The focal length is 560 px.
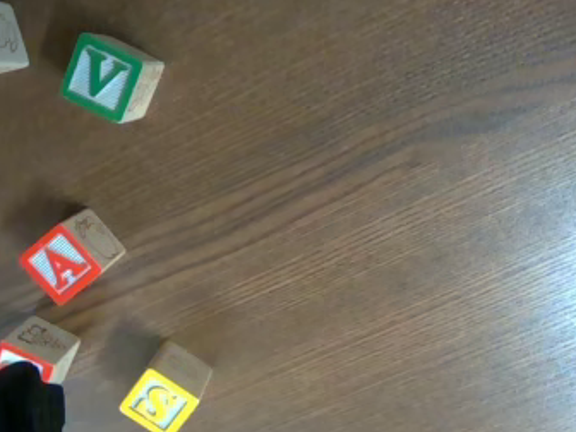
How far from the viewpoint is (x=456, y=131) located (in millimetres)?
264

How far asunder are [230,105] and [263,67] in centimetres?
2.4

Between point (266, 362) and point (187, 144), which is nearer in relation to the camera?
point (187, 144)

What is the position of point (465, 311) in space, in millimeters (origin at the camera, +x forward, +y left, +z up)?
(288, -93, -50)

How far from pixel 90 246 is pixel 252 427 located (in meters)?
0.137

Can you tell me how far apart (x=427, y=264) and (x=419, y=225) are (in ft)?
0.071

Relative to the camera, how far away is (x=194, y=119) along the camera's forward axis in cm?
27.4

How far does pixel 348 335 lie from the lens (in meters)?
0.297

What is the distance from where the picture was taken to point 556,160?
0.263 meters

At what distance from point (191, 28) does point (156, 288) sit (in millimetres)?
135

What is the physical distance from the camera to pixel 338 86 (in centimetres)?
26.4

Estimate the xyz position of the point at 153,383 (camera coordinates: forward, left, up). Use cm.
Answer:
(27.9, 6.5, -8.2)

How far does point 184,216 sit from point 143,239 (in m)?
0.025

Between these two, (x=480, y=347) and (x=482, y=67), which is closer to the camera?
(x=482, y=67)

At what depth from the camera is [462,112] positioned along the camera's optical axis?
0.261m

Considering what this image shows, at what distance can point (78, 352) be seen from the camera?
314 mm

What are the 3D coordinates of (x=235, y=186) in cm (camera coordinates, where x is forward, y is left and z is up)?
(28.1, 2.6, 1.5)

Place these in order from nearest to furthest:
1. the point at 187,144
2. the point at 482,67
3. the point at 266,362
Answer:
the point at 482,67 → the point at 187,144 → the point at 266,362

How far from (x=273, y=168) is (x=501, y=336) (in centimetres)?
14.9

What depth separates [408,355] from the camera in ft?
0.976

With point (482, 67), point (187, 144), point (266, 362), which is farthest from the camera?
point (266, 362)

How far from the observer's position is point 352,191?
0.907 ft

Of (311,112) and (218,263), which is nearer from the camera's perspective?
(311,112)
